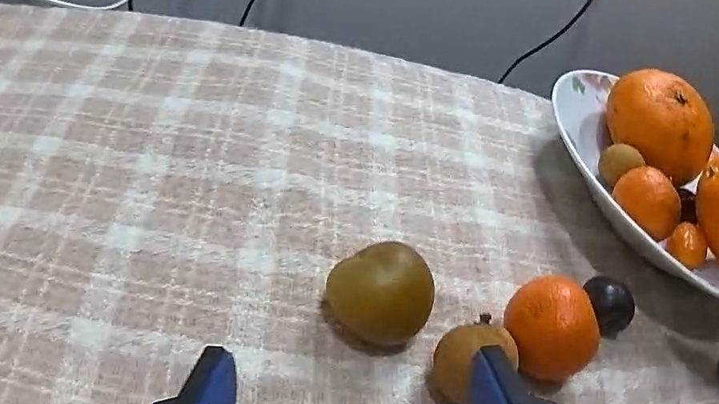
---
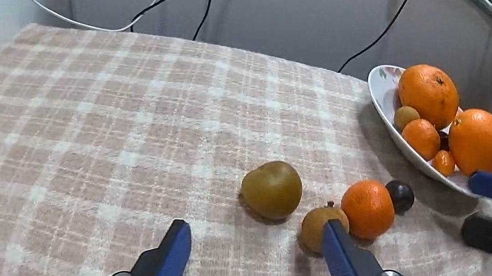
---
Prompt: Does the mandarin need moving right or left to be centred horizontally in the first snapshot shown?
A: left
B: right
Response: A

